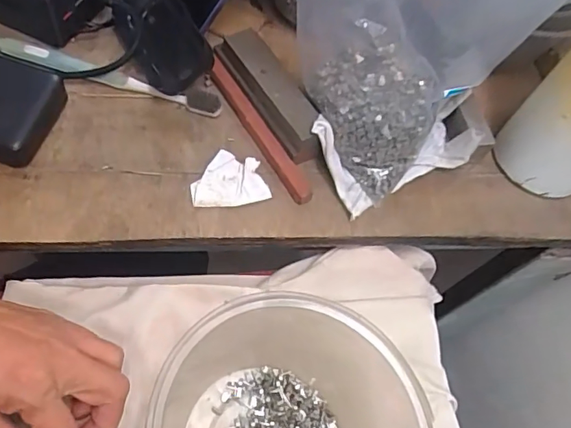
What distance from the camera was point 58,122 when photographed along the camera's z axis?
1.172ft

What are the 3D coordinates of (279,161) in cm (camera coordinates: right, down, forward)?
(-0.6, -3.8, 36.3)

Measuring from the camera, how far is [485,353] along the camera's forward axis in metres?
0.57

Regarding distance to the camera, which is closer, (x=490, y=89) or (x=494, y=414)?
(x=490, y=89)

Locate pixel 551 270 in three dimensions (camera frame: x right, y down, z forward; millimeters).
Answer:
(212, 46, 433)

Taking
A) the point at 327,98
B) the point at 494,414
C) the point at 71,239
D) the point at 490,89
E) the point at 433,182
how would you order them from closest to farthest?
1. the point at 71,239
2. the point at 327,98
3. the point at 433,182
4. the point at 490,89
5. the point at 494,414

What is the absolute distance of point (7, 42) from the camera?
1.213 ft

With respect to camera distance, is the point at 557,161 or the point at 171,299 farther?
the point at 557,161

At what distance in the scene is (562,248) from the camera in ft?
1.30

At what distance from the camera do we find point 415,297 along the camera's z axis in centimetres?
37.2

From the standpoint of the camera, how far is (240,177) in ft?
1.16

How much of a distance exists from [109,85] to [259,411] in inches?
10.39

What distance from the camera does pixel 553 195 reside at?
0.40 meters

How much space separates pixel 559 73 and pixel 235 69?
0.710 ft

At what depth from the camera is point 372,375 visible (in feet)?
1.08

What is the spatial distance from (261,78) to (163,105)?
78mm

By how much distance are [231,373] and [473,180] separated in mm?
229

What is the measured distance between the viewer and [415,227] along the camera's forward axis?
1.188 ft

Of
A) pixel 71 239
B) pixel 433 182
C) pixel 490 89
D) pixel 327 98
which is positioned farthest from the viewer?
pixel 490 89

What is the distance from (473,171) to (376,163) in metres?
0.09

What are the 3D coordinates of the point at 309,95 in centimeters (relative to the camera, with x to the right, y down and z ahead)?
(1.5, -8.5, 36.6)

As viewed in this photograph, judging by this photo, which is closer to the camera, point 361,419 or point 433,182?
point 361,419

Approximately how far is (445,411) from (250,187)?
19.7 cm
